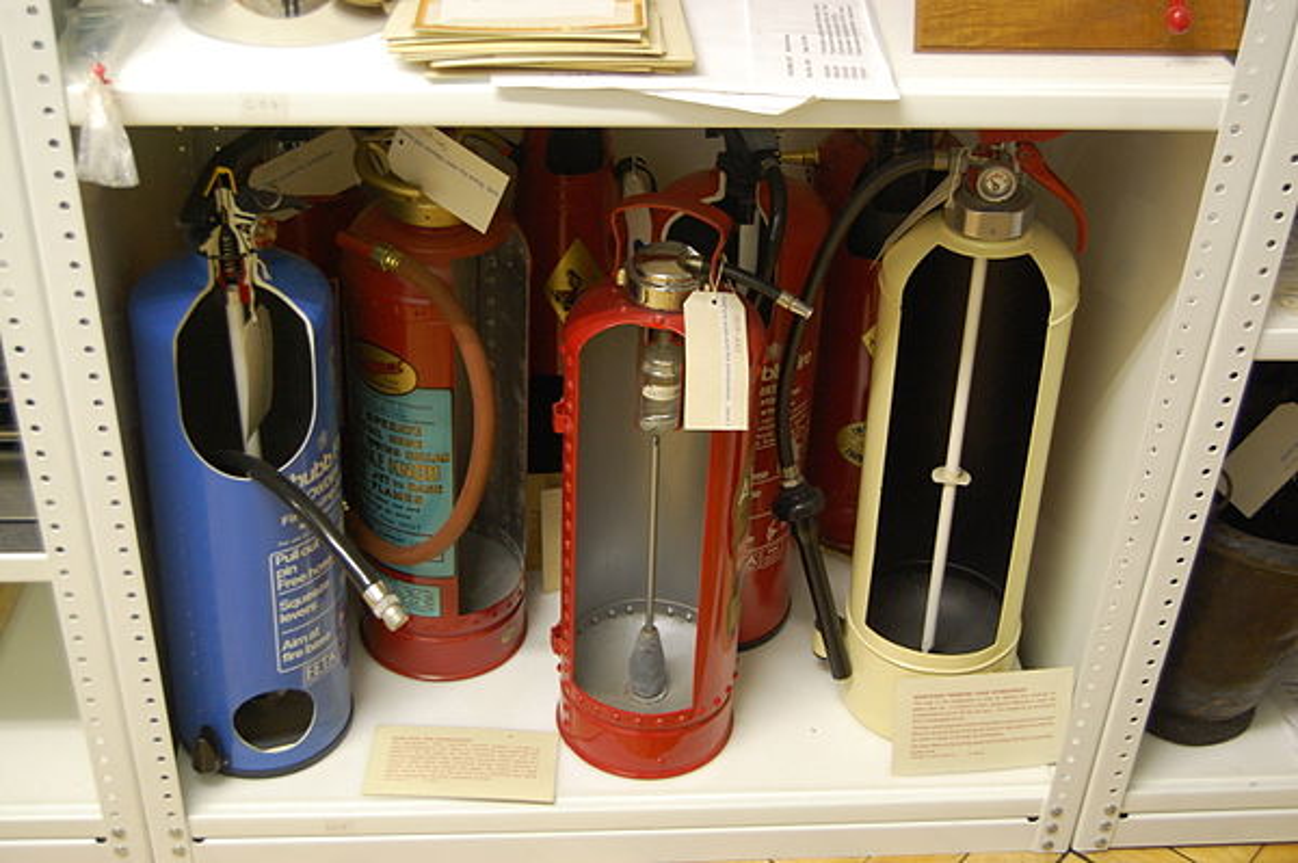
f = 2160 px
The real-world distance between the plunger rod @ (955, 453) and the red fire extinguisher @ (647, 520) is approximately 0.3 metres.
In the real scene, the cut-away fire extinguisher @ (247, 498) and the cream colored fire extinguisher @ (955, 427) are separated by 0.6 metres, point to point.
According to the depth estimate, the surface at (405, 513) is 2.1 metres from the camera.
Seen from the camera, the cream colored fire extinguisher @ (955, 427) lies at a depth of 2.0 metres.
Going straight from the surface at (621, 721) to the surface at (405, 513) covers 0.3 metres.
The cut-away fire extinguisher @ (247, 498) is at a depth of 1.9 metres.
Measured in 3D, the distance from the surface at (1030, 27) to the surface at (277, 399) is 0.7 metres.
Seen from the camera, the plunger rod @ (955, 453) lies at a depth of 2.0 metres.
